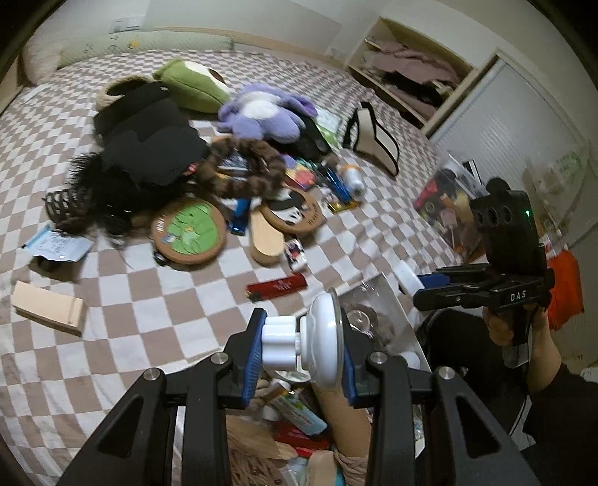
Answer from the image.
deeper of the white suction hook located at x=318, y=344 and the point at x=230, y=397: white suction hook located at x=318, y=344
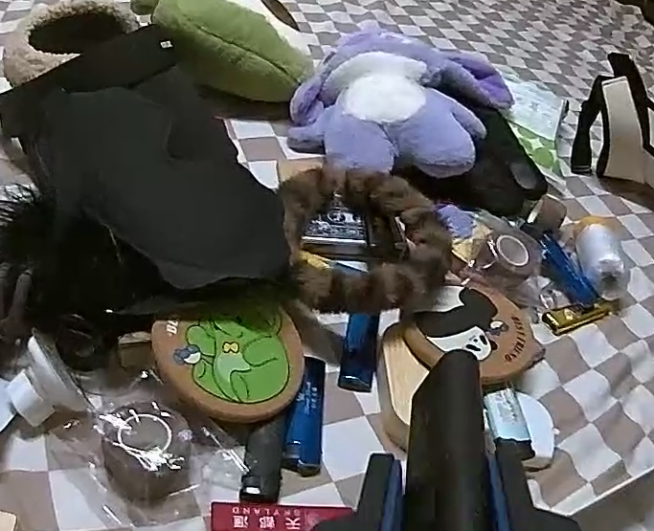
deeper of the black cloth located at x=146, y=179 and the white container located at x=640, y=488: black cloth
